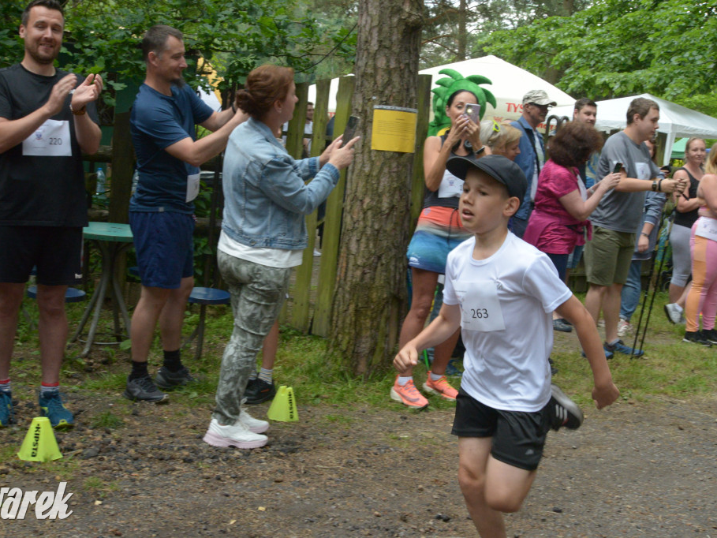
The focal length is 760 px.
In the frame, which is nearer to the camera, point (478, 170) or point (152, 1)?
point (478, 170)

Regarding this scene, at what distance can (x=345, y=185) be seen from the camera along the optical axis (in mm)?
6237

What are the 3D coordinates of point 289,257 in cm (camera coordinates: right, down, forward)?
(-38, -6, 415)

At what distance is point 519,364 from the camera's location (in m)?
2.93

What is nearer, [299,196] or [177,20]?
[299,196]

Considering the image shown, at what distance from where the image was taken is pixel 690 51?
1635 cm

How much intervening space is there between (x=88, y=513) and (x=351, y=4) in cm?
1847

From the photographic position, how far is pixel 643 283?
35.8ft

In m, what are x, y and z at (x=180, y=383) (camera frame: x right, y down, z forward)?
(-1.22, 0.79, 5.19)

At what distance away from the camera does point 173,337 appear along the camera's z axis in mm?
5095

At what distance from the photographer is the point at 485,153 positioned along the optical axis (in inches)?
207

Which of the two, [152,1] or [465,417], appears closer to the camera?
[465,417]

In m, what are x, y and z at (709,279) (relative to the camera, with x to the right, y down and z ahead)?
(3.68, 0.11, 7.99)

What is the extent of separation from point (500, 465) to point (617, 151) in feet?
15.2

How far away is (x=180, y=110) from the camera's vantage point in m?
4.90

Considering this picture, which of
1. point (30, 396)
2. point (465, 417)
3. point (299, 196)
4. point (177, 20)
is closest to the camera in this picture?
point (465, 417)

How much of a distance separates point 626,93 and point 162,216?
60.8 ft

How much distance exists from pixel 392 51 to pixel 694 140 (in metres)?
4.70

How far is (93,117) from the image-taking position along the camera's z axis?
431 centimetres

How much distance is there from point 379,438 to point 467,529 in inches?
44.0

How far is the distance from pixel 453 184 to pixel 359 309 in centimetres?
113

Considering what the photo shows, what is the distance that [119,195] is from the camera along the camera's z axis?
6.84 meters

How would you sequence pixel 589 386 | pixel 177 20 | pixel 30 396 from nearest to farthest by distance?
1. pixel 30 396
2. pixel 589 386
3. pixel 177 20
